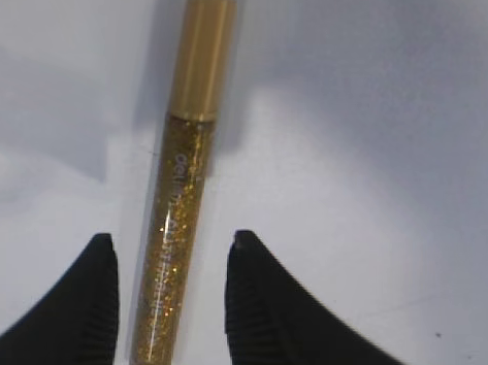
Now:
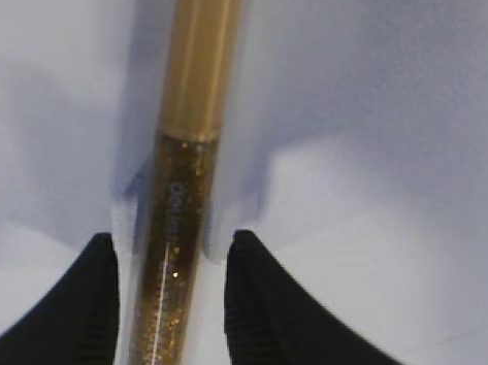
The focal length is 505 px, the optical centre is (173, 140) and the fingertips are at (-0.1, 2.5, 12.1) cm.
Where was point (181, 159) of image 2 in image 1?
[185, 135]
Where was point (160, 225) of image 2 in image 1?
[167, 189]
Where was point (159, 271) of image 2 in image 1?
[165, 228]
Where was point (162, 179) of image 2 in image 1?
[169, 151]
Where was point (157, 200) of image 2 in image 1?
[164, 168]
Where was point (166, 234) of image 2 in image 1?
[172, 196]
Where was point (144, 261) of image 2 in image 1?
[153, 219]
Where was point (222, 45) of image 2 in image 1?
[219, 47]
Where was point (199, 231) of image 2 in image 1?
[199, 196]
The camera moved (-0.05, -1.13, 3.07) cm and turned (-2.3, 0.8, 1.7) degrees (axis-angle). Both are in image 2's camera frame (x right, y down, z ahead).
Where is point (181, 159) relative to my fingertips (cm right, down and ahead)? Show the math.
Match in image 1: (185, 135)
Lens distortion: small
Corrected for the turn = (185, 135) rotated by (2.3, -0.8, -1.7) degrees = (178, 114)
Disparity in y = 114 − 159 = -45 px
Pixels from centre = 114 − 140 = -26 px
Depth = (focal length × move down − pixels from centre × move ahead) ÷ disparity = (505 × (-1.13) − (-26) × 3.07) ÷ (-45) = (-570.65 − (-79.82)) ÷ (-45) = -490.83 ÷ (-45) = 10.9 cm
Right of the camera = (x − centre x) × depth ÷ focal length = (181 − 173) × 10.9 ÷ 505 = 0.2 cm
Down from the camera = (y − centre y) × depth ÷ focal length = (159 − 140) × 10.9 ÷ 505 = 0.4 cm
From the fingertips = (right, down, depth) − fingertips = (0.2, 0.4, 10.9) − (-0.1, 2.5, 12.1) = (0.3, -2.1, -1.2) cm
If I closed now, would that point be between the fingertips? no
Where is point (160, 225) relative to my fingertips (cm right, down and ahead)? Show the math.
Match in image 1: (167, 189)
Lens distortion: small
Corrected for the turn = (167, 189) rotated by (2.3, -0.8, -1.7) degrees = (161, 169)
Disparity in y = 169 − 225 = -56 px
Pixels from centre = 169 − 140 = 29 px
Depth = (focal length × move down − pixels from centre × move ahead) ÷ disparity = (505 × (-1.13) − 29 × 3.07) ÷ (-56) = (-570.65 − 89.03) ÷ (-56) = -659.68 ÷ (-56) = 11.8 cm
Right of the camera = (x − centre x) × depth ÷ focal length = (160 − 173) × 11.8 ÷ 505 = -0.3 cm
Down from the camera = (y − centre y) × depth ÷ focal length = (225 − 140) × 11.8 ÷ 505 = 2.0 cm
From the fingertips = (right, down, depth) − fingertips = (-0.3, 2.0, 11.8) − (-0.1, 2.5, 12.1) = (-0.2, -0.5, -0.3) cm
If I closed now, would that point be between the fingertips? yes
